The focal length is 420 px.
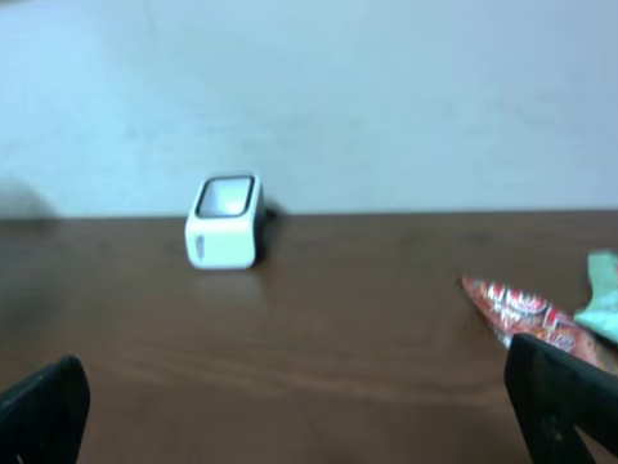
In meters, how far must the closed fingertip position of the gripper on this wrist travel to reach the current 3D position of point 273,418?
0.25

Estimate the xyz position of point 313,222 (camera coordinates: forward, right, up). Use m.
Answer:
(0.623, 0.006, 0.014)

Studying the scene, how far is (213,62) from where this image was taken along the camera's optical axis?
0.57 metres

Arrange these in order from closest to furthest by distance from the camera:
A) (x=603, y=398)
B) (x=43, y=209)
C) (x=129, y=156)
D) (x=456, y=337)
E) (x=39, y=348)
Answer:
(x=603, y=398)
(x=456, y=337)
(x=39, y=348)
(x=129, y=156)
(x=43, y=209)

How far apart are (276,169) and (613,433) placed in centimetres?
58.1

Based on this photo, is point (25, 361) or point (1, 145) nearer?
point (25, 361)

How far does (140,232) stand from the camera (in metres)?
0.65

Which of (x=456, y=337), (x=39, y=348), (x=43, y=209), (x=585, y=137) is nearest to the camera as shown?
(x=456, y=337)

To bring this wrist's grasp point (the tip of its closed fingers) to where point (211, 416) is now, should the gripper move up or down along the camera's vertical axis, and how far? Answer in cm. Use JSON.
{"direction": "down", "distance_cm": 11.1}

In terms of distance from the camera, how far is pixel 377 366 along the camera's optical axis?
35.8 cm

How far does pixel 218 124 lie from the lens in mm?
610

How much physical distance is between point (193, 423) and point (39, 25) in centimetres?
61.4

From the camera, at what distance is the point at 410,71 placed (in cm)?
53.2

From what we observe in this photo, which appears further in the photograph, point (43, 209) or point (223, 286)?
point (43, 209)

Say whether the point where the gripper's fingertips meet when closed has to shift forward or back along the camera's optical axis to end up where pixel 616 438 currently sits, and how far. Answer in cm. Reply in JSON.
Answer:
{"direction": "back", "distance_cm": 2.9}

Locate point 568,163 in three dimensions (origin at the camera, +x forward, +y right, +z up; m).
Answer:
(0.550, 0.330, 0.088)

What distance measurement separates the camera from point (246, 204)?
0.52 metres

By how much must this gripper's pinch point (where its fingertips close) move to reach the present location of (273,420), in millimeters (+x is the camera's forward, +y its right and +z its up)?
(223, -21, -110)

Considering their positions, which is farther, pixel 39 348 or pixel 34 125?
pixel 34 125

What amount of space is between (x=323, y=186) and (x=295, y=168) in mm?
50

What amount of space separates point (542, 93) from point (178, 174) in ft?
1.70

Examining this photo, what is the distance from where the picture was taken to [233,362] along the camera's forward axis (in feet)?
1.24

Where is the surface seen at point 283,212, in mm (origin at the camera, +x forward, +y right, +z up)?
(655, -40, 31)

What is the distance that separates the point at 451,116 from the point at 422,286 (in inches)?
9.25

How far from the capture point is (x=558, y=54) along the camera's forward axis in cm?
49.8

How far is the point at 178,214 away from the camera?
695 millimetres

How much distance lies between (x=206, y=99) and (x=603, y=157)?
527 millimetres
